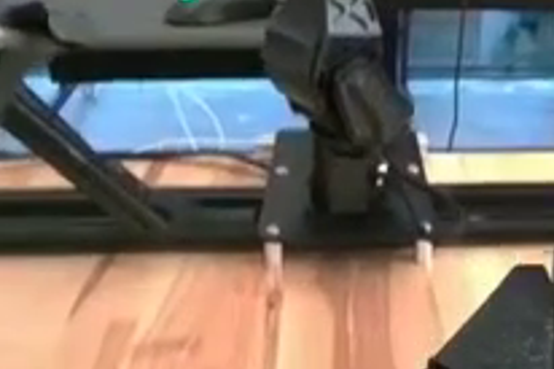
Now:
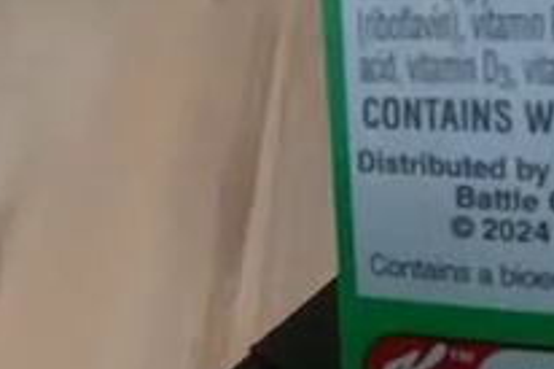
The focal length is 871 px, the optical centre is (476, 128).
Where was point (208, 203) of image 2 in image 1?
out of view
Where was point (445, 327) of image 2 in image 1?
moved
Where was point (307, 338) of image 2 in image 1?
on the gripper
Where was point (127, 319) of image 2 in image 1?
out of view
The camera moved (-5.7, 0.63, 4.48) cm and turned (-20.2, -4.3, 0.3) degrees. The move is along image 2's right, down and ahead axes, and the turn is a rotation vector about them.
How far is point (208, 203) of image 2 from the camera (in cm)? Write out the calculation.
Match in image 1: out of view, so can't triangulate
Estimated depth ≈ 38.0 cm
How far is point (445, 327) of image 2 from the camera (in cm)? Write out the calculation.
Match in image 1: it moved, so can't triangulate
Estimated depth ≈ 6.1 cm
